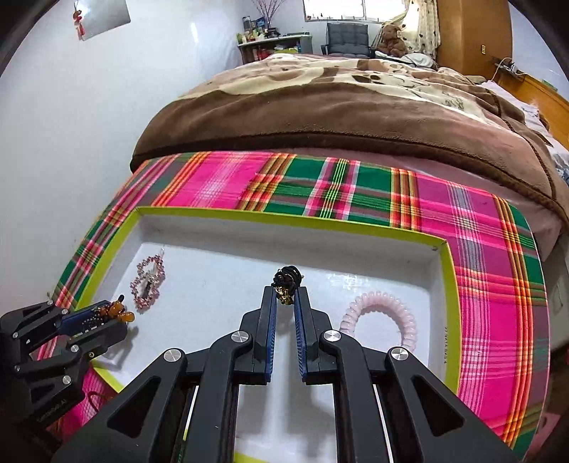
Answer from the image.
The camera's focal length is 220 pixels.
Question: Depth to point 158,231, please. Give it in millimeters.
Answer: Estimated at 201 mm.

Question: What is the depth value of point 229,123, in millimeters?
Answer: The camera is 529 mm from point 229,123.

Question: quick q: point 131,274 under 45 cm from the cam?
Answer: yes

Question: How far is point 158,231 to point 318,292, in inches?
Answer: The distance is about 6.6 in.

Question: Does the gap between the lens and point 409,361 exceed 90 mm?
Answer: no

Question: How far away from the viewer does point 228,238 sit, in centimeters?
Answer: I'd estimate 17.7 cm.

